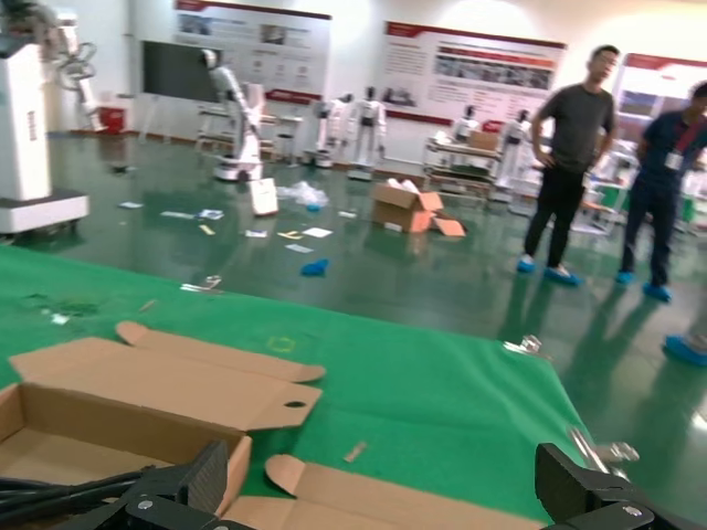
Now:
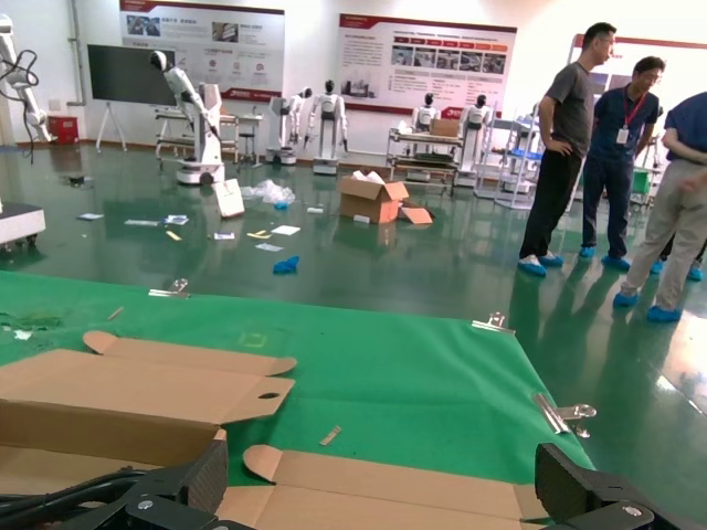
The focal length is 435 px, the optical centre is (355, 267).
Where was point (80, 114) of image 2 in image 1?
[128, 106]
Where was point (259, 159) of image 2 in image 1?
[295, 160]
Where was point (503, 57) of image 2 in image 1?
[548, 73]
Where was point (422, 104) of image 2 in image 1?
[462, 115]
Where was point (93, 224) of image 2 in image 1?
[132, 213]
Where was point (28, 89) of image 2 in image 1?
[84, 80]
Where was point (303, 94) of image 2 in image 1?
[344, 99]
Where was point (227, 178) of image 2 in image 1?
[263, 177]
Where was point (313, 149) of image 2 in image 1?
[349, 154]
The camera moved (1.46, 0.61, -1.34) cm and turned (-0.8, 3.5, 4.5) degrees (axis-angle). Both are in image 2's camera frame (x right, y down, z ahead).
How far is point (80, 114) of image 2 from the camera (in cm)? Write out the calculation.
In image 1: (128, 106)
Lens distortion: small
Corrected for the turn = (128, 106) rotated by (0.8, -3.5, -4.5) degrees = (79, 113)
Parallax in x = 79 - 80 = -1 px, too small to triangulate
Estimated depth ≈ 646.3 cm
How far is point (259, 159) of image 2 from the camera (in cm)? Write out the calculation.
In image 1: (295, 160)
Lens distortion: small
Corrected for the turn = (295, 160) rotated by (0.8, -3.5, -4.5) degrees = (259, 158)
Parallax in y = 158 - 159 = -1 px, too small to triangulate
Estimated depth ≈ 658.6 cm
